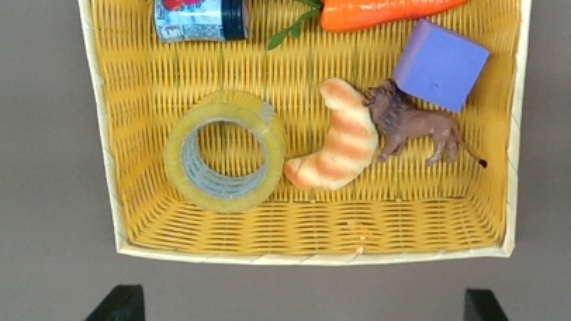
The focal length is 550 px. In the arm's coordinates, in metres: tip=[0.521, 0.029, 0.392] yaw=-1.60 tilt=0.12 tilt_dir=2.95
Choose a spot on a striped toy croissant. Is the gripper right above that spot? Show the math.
Striped toy croissant: pixel (331, 168)
Where the gripper would land: (337, 72)
Offset right in the image: about -0.006 m
Offset up in the image: about -0.090 m
Image right, in the arm's axes = (cos(yaw), sin(yaw)) = (cos(-1.60), sin(-1.60)) = (-0.029, -1.000)
Image up, in the arm's axes = (-sin(yaw), cos(yaw)) = (1.000, -0.029)
Move = offset right * image right + offset up * image up = -0.006 * (-0.029, -1.000) + (-0.090) * (1.000, -0.029) = (-0.090, 0.009) m
Goal = tip + move = (0.521, 0.029) + (-0.090, 0.009) = (0.431, 0.038) m
Distance to move = sqrt((-0.090)^2 + 0.009^2) = 0.090 m
Lined up (within 0.02 m)? 0.090 >= 0.02, so no
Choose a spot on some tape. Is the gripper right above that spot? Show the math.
Tape: pixel (215, 192)
Where the gripper would land: (337, 72)
Offset right in the image: about -0.119 m
Offset up in the image: about -0.111 m
Image right, in the arm's axes = (cos(yaw), sin(yaw)) = (cos(-1.60), sin(-1.60)) = (-0.029, -1.000)
Image up, in the arm's axes = (-sin(yaw), cos(yaw)) = (1.000, -0.029)
Move = offset right * image right + offset up * image up = -0.119 * (-0.029, -1.000) + (-0.111) * (1.000, -0.029) = (-0.108, 0.122) m
Goal = tip + move = (0.521, 0.029) + (-0.108, 0.122) = (0.413, 0.151) m
Distance to move = sqrt((-0.108)^2 + 0.122^2) = 0.163 m
Lined up (within 0.02 m)? 0.163 >= 0.02, so no
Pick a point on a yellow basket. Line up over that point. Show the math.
Yellow basket: pixel (408, 210)
Where the gripper would land: (337, 72)
Offset right in the image: about 0.072 m
Offset up in the image: about -0.143 m
Image right, in the arm's axes = (cos(yaw), sin(yaw)) = (cos(-1.60), sin(-1.60)) = (-0.029, -1.000)
Image up, in the arm's axes = (-sin(yaw), cos(yaw)) = (1.000, -0.029)
Move = offset right * image right + offset up * image up = 0.072 * (-0.029, -1.000) + (-0.143) * (1.000, -0.029) = (-0.145, -0.068) m
Goal = tip + move = (0.521, 0.029) + (-0.145, -0.068) = (0.376, -0.039) m
Distance to move = sqrt((-0.145)^2 + (-0.068)^2) = 0.160 m
Already lined up (within 0.02 m)? 0.160 >= 0.02, so no
